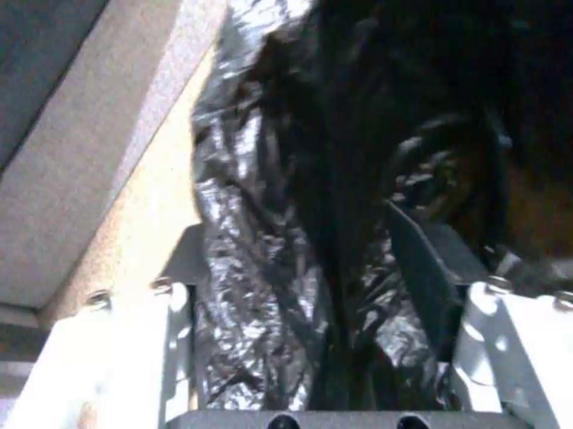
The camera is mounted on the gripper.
Question: What distance separates the spot at pixel (82, 145) from the spot at pixel (164, 202)? Measure in meters.
Answer: roughly 0.123 meters

Question: Camera distance of the spot at pixel (163, 37)? Measure in meters.
Answer: roughly 0.423 meters

Question: What is the depth value of the spot at pixel (86, 73)? Measure in meters.
Answer: roughly 0.363 meters

Question: Which is closer to the camera if you compare the spot at pixel (135, 105) and the spot at pixel (2, 130)?
Answer: the spot at pixel (2, 130)

